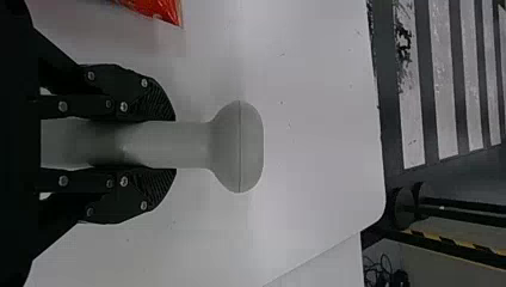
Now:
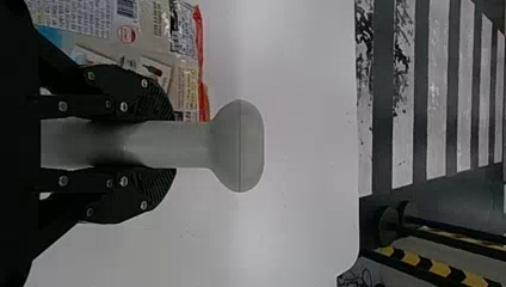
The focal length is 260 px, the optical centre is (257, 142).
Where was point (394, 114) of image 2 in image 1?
[400, 90]
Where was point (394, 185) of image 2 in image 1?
[406, 165]
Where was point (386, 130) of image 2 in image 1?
[393, 108]
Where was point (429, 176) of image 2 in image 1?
[441, 155]
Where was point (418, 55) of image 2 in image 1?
[419, 30]
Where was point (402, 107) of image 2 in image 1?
[408, 83]
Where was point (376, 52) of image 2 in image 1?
[376, 27]
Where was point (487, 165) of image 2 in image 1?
[499, 143]
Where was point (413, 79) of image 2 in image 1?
[416, 54]
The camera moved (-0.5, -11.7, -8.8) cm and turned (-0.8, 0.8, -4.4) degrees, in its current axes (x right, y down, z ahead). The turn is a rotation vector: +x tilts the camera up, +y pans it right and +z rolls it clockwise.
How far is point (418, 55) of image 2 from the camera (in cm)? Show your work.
Match in image 1: (419, 30)
Lens distortion: small
With the camera's turn undone = (419, 30) rotated by (0.8, -0.8, 4.4) degrees = (423, 39)
Disparity in y = 39 - 55 = -16 px
Pixels from centre = 39 - 142 = -103 px
Depth = (focal length · move down - pixels from centre · move ahead) / disparity = (260 · (-11.7) - (-103) · (-8.8)) / (-16) = (-3042 - 906.4) / (-16) = -3948.4 / (-16) = 246.8 cm
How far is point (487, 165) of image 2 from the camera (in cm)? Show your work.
Match in image 1: (499, 143)
Lens distortion: small
With the camera's turn undone = (499, 143) rotated by (0.8, -0.8, 4.4) degrees = (492, 158)
Disparity in y = 158 - 165 = -7 px, too small to triangulate
Depth ≈ 406.3 cm
